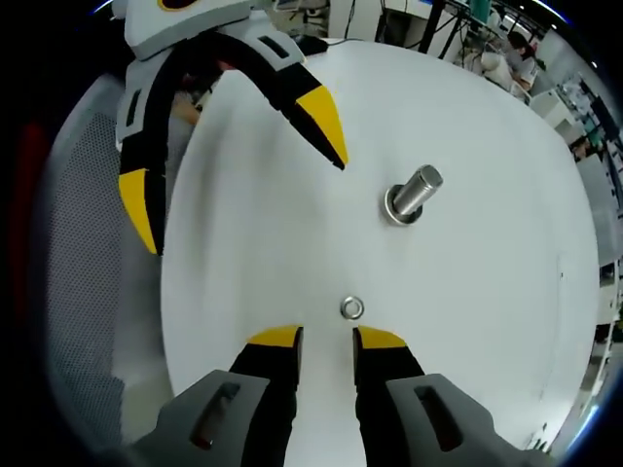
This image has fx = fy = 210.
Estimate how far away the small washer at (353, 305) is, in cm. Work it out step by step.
Actual size ≈ 2.0 cm
Edges: (343, 317), (360, 299)
Size in the image = √((360 - 343)² + (317 - 299)²) = 25 px
Depth = focal length · actual size / size in the image = 210 · 2.0 / 25 = 16.8 cm
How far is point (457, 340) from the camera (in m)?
0.150
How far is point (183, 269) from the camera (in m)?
0.167
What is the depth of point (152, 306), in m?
0.163
